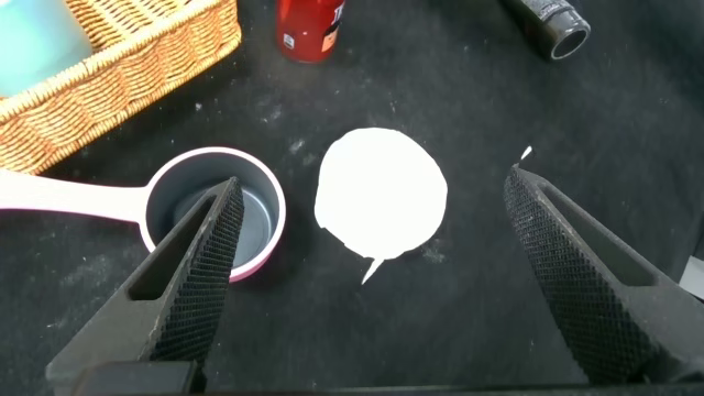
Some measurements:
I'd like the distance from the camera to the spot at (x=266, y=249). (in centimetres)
22.1 cm.
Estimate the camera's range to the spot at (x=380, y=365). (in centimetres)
25.9 cm.
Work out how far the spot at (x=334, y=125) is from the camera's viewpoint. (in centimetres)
32.5 cm.
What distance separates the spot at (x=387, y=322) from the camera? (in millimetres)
272 mm.
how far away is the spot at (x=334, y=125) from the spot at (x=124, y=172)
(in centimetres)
17.5 cm.
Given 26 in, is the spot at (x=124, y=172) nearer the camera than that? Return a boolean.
True
